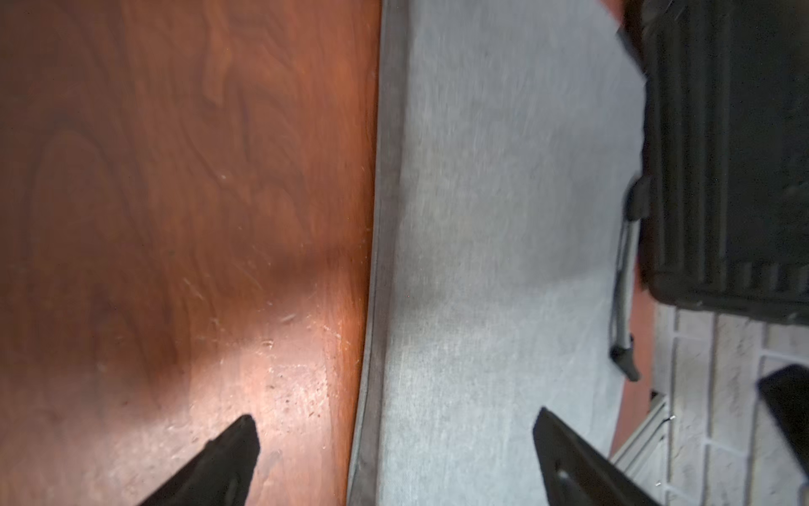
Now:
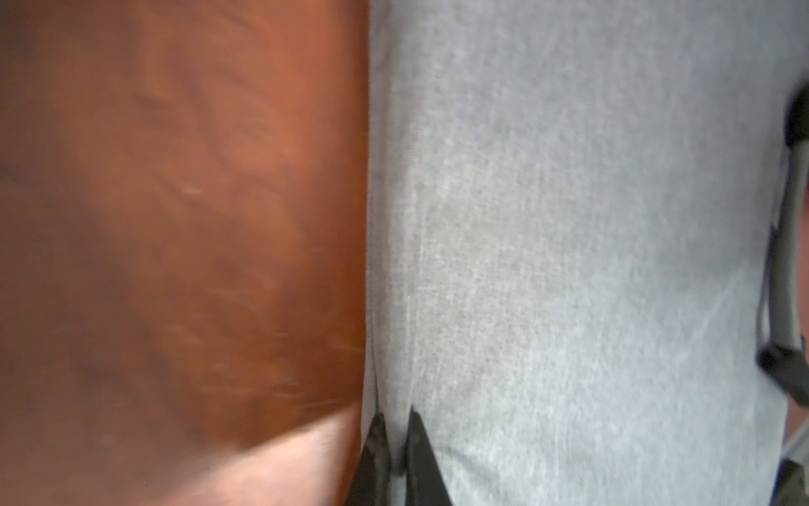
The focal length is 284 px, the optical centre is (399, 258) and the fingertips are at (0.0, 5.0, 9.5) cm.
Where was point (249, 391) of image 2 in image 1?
[234, 345]
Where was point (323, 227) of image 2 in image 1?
[319, 227]
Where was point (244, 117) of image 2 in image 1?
[274, 131]
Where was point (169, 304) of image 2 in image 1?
[187, 261]
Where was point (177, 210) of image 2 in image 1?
[210, 188]
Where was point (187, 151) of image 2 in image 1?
[227, 146]
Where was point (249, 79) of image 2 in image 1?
[284, 105]
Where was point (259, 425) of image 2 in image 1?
[236, 374]
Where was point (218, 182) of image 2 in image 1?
[246, 175]
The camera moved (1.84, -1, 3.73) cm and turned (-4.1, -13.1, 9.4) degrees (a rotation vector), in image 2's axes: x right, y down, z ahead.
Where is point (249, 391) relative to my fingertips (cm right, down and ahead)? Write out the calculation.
In image 1: (234, 345)
Lens distortion: small
Corrected for the turn = (234, 345) rotated by (4.1, 13.1, -9.4) degrees = (326, 334)
Shift in x = 326 − 249 = 77 px
Pixels from centre = 326 − 399 = -73 px
Depth = (focal length × move right − pixels from centre × move ahead) / shift = (284 × 1.84 − (-73) × 3.73) / 77 = (522.56 − (-272.29)) / 77 = 794.85 / 77 = 10.3 cm
Right of the camera ≈ -5.5 cm
Down from the camera ≈ 4.5 cm
From the fingertips = (right, down, depth) − fingertips = (-5.5, 4.5, 10.3) − (0.0, 5.0, 9.5) = (-5.5, -0.5, 0.8) cm
If I closed now, would that point be between the fingertips? no
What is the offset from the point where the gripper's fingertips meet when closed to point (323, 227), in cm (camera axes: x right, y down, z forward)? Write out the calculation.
In image 1: (319, 227)
Lens distortion: small
Corrected for the turn = (319, 227) rotated by (4.1, 13.1, -9.4) degrees = (380, 216)
Shift in x = 380 − 323 = 57 px
Pixels from centre = 380 − 399 = -19 px
Depth = (focal length × move right − pixels from centre × move ahead) / shift = (284 × 1.84 − (-19) × 3.73) / 57 = (522.56 − (-70.87)) / 57 = 593.43 / 57 = 10.4 cm
Right of the camera = (x − centre x) × depth / focal length = (323 − 399) × 10.4 / 284 = -2.8 cm
Down from the camera = (y − centre y) × depth / focal length = (227 − 258) × 10.4 / 284 = -1.1 cm
From the fingertips = (right, down, depth) − fingertips = (-2.8, -1.1, 10.4) − (0.0, 5.0, 9.5) = (-2.8, -6.1, 0.9) cm
If I closed now, would that point be between the fingertips? no
